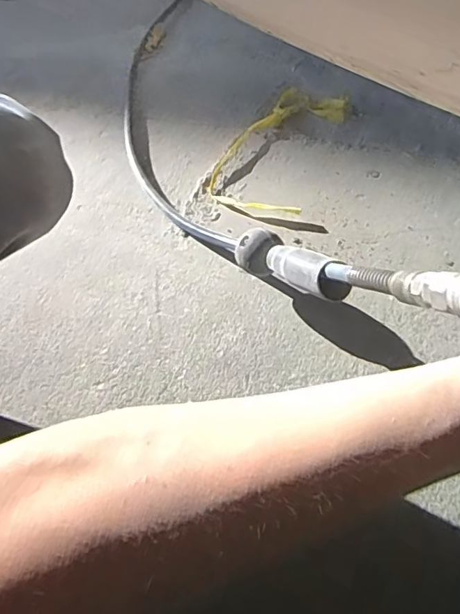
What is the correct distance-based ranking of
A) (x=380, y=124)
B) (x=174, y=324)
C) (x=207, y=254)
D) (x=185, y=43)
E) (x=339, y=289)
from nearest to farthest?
(x=339, y=289) < (x=174, y=324) < (x=207, y=254) < (x=380, y=124) < (x=185, y=43)

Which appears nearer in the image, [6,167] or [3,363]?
[6,167]

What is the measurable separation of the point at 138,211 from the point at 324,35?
0.437 m

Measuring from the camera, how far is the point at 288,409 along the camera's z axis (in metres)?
0.225

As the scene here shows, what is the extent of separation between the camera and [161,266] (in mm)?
578

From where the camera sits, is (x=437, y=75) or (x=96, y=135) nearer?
(x=437, y=75)

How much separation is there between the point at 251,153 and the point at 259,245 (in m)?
0.237

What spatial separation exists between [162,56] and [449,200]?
588mm

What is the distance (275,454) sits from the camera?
0.674ft

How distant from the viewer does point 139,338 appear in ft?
1.711

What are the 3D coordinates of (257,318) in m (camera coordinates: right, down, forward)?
(0.028, 0.010, 0.516)

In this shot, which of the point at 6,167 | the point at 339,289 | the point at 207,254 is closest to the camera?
the point at 6,167

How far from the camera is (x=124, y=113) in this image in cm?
76.9

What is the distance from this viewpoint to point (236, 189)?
25.13 inches

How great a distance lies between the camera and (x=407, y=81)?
22.5 centimetres

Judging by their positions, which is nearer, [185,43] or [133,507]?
[133,507]

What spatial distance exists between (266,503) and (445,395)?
77 millimetres

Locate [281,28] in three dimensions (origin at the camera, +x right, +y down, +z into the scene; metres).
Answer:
(0.026, -0.143, 0.249)

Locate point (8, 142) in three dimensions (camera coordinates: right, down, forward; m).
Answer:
(-0.154, -0.115, 0.361)

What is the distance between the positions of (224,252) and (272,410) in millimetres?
364

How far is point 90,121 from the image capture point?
0.786 m

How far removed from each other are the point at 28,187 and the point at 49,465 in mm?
216

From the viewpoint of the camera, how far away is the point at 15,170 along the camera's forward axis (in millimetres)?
362
